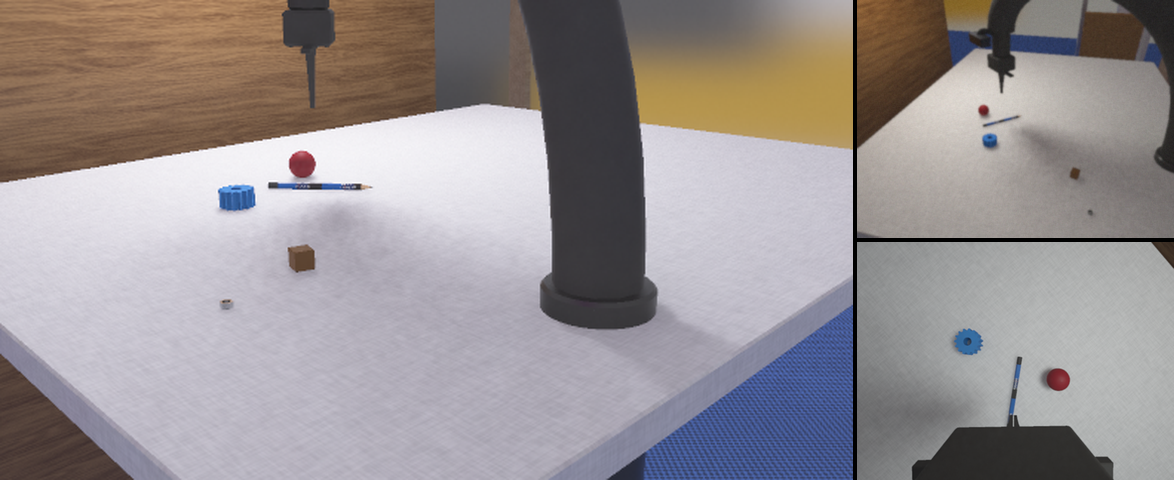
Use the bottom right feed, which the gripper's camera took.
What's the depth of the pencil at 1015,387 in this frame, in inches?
9.7 inches

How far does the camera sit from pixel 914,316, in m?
0.250 meters

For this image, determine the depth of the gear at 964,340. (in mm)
237 millimeters

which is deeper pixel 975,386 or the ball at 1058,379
pixel 975,386

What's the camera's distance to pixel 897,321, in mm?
250 millimeters

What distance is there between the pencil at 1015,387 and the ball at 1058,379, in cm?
7.1 centimeters

